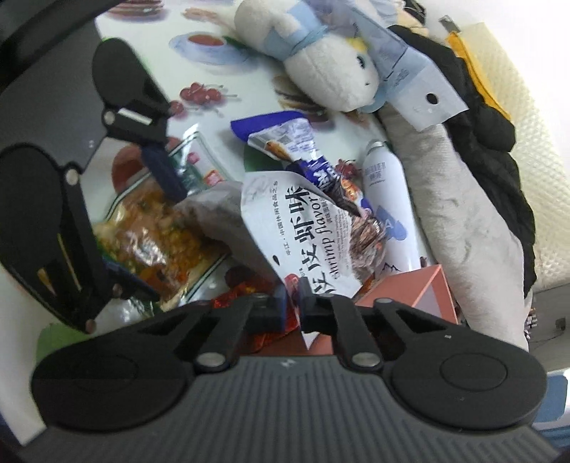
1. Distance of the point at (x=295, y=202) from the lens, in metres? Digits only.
0.178
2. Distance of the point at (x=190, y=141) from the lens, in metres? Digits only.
0.229
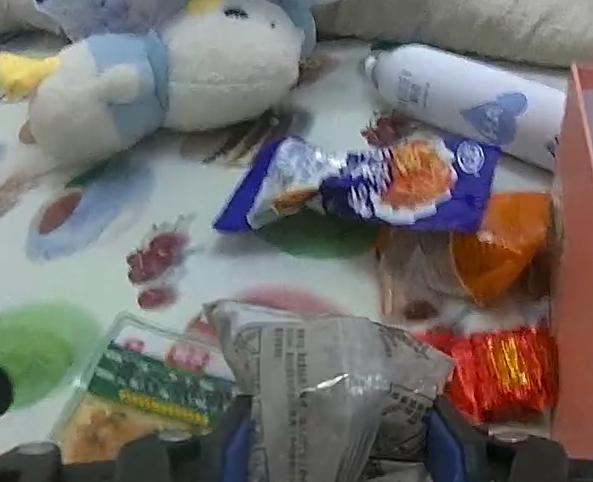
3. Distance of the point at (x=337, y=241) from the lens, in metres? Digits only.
0.404
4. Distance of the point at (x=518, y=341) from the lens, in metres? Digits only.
0.306
